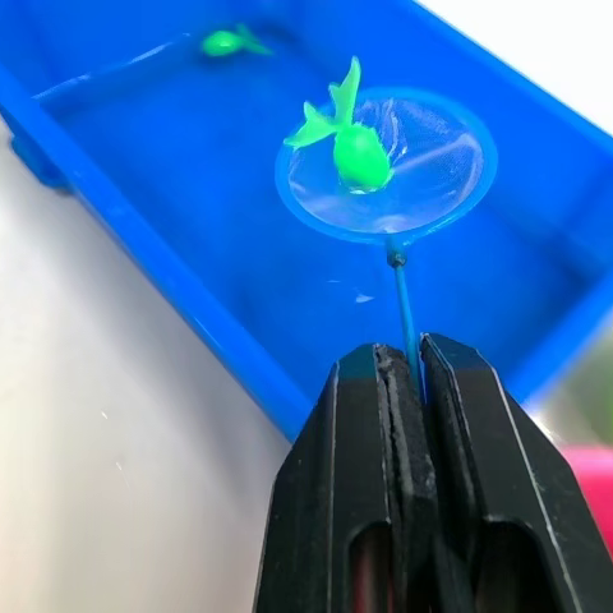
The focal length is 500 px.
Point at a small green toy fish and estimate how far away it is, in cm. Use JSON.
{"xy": [222, 44], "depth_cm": 30.4}
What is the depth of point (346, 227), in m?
0.162
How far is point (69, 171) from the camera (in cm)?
18.9
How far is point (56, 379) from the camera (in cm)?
22.1
